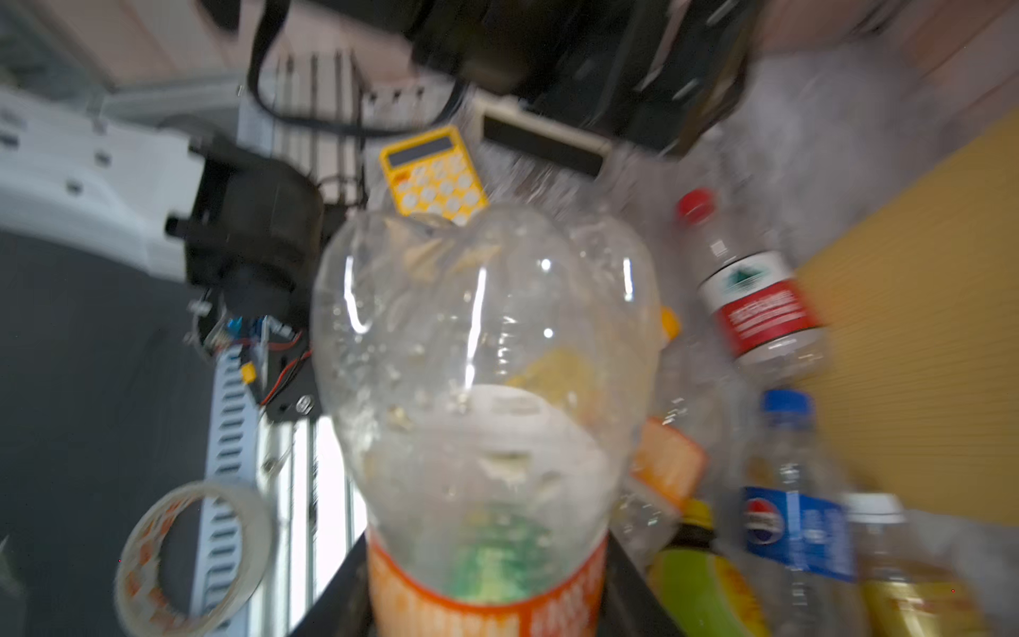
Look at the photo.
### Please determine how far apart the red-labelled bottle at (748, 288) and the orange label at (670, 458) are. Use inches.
about 5.7 in

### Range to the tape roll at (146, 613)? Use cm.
about 24.3 cm

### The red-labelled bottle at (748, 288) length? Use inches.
about 7.1 in

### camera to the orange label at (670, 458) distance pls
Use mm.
about 242 mm

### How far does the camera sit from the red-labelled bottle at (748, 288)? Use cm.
about 28.3 cm

